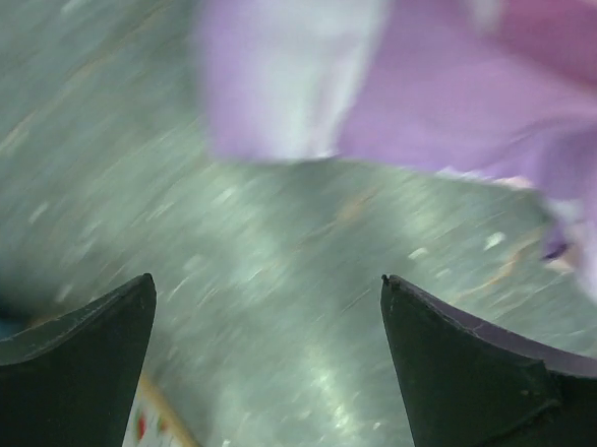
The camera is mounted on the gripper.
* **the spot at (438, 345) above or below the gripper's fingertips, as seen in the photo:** below
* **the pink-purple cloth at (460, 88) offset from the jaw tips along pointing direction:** 79 millimetres
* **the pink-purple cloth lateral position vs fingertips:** 84 millimetres right
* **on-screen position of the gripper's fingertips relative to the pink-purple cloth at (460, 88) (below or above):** below
